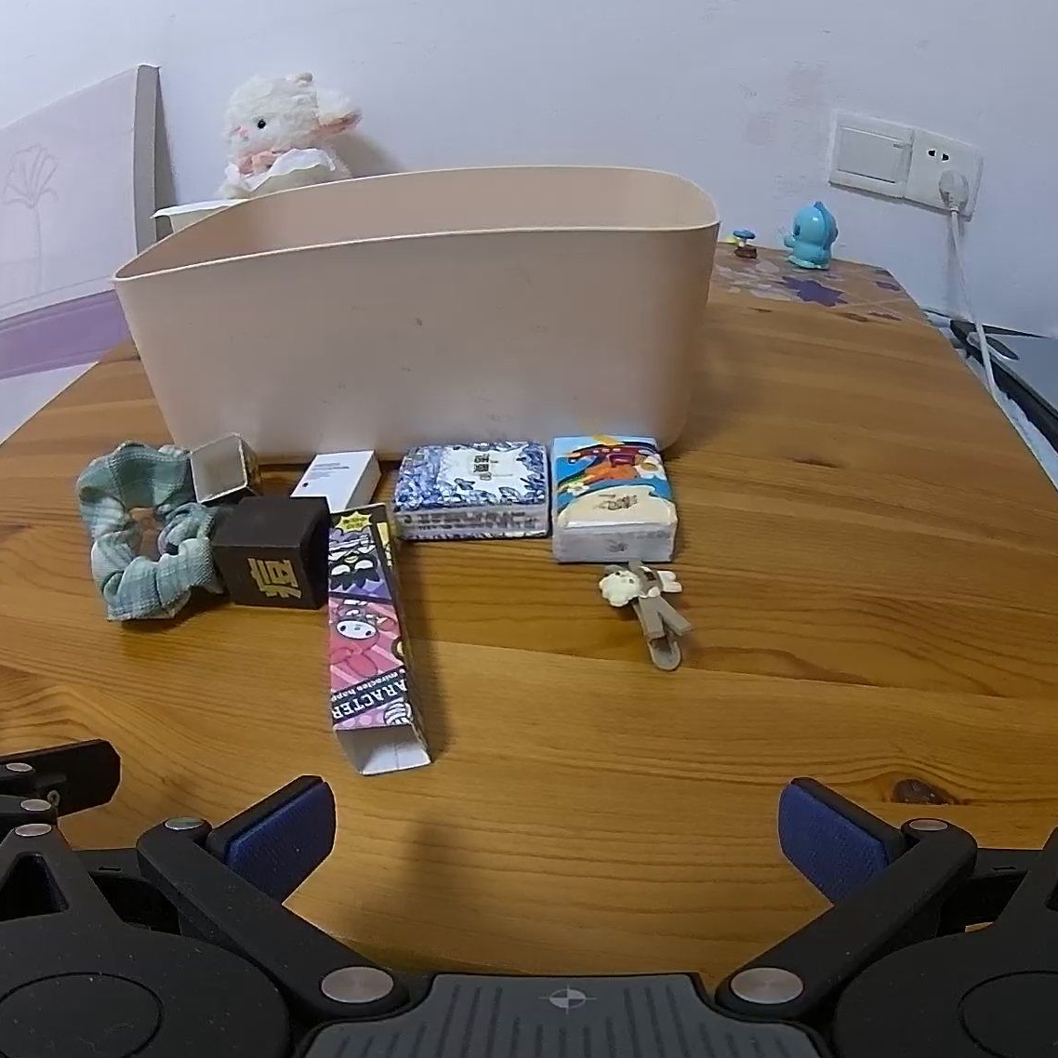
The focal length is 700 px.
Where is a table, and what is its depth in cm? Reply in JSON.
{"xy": [757, 714], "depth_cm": 23.2}
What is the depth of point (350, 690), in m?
0.207
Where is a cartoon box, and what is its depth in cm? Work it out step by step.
Position in the image: (372, 641)
Opposite edges: (328, 648), (402, 635)
Size in pixels = √((402 - 328)² + (648 - 635)²) = 75 px
Actual size ≈ 2.5 cm
Depth = focal length × actual size / size in pixels = 700 × 2.5 / 75 = 23.3 cm
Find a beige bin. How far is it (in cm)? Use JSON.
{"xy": [422, 313], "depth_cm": 26.7}
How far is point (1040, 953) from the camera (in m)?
0.054
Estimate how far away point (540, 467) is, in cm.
29.9
